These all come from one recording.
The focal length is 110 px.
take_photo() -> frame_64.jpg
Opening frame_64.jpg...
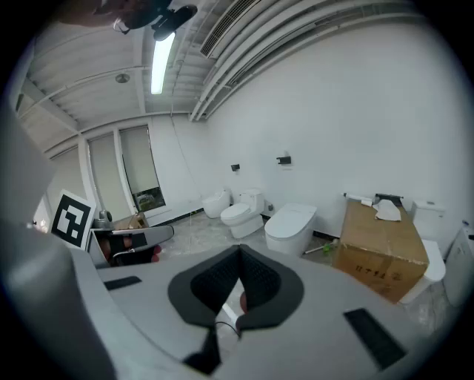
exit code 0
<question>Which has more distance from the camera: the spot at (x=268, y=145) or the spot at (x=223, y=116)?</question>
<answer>the spot at (x=223, y=116)</answer>
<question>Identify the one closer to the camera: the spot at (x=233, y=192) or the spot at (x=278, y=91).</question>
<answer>the spot at (x=278, y=91)</answer>
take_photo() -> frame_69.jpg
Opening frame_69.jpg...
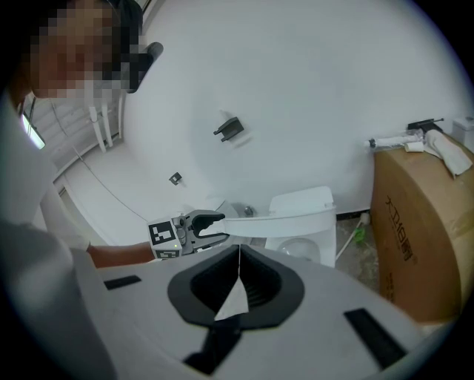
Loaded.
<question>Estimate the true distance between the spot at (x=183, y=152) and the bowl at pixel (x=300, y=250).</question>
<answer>4.2 feet</answer>
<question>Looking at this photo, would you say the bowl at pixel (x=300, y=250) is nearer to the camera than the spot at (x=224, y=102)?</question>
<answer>yes</answer>
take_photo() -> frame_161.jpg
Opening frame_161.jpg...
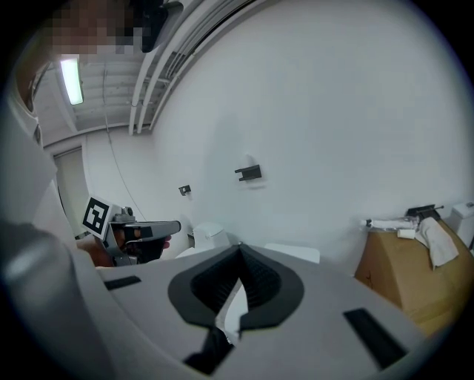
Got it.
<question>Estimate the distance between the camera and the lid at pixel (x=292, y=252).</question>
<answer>2.2 feet</answer>
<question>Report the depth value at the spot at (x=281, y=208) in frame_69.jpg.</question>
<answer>2.3 feet</answer>
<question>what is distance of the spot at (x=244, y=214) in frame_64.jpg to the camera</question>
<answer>5.3 feet</answer>
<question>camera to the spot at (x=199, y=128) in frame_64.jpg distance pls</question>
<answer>9.4 feet</answer>
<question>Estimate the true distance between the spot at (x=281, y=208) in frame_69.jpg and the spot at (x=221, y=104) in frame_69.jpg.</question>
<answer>2.6 feet</answer>
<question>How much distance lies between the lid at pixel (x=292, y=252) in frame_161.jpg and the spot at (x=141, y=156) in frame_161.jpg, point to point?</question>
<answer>9.8 feet</answer>
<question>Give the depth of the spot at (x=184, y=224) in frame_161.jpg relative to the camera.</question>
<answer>5.8 feet</answer>
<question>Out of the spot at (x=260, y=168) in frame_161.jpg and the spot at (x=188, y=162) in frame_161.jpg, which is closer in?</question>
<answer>the spot at (x=260, y=168) in frame_161.jpg</answer>
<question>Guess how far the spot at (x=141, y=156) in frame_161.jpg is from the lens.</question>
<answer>6.3 feet</answer>
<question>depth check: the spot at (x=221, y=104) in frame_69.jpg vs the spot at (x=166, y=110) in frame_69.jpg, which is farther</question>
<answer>the spot at (x=166, y=110) in frame_69.jpg</answer>
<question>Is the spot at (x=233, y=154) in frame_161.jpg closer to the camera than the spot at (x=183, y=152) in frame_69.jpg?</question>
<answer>yes</answer>
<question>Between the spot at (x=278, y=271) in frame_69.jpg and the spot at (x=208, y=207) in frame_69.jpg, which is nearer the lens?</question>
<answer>the spot at (x=278, y=271) in frame_69.jpg</answer>
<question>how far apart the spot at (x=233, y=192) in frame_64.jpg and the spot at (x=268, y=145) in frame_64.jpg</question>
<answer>5.0 feet</answer>
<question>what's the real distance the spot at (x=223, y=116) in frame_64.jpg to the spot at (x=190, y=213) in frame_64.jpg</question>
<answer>8.5 feet</answer>
